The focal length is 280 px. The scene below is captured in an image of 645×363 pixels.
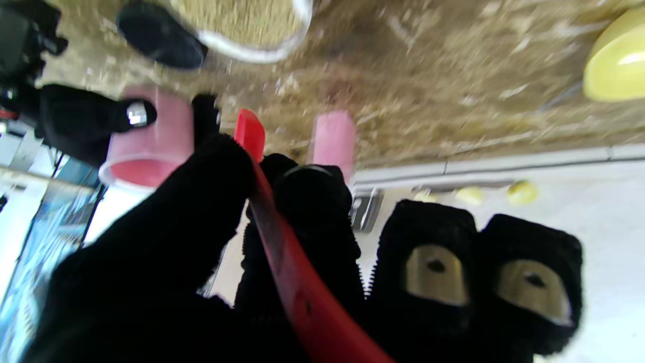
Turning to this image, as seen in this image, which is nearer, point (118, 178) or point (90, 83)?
point (118, 178)

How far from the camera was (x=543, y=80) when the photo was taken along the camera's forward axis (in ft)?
0.97

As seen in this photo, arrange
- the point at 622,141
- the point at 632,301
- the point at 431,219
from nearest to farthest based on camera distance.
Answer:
1. the point at 431,219
2. the point at 632,301
3. the point at 622,141

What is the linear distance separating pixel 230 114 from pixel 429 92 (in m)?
0.30

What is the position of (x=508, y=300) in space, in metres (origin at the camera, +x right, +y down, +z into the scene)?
(0.039, 0.025, 0.059)

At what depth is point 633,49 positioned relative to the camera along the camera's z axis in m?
0.21

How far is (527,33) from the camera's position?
24.2 cm

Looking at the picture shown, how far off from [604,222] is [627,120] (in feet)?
0.44

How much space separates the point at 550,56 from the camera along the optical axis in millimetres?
263

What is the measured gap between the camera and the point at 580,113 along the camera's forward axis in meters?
0.34

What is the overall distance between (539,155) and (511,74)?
0.22 m

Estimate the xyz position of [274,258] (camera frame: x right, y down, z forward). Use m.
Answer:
(-0.014, 0.019, 0.073)

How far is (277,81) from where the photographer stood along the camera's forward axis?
13.67 inches

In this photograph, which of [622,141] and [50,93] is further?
[622,141]

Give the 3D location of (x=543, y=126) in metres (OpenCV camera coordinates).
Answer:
(0.305, -0.082, 0.383)

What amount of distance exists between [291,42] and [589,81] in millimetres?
279

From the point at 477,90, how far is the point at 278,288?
347 millimetres

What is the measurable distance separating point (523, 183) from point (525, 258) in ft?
1.50

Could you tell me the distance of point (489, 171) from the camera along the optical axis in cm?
47.3

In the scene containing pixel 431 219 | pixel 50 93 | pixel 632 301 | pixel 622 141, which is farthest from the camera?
pixel 622 141

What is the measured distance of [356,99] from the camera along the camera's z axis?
1.210 ft

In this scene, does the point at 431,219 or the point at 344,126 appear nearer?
the point at 431,219

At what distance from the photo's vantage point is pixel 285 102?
0.39 meters
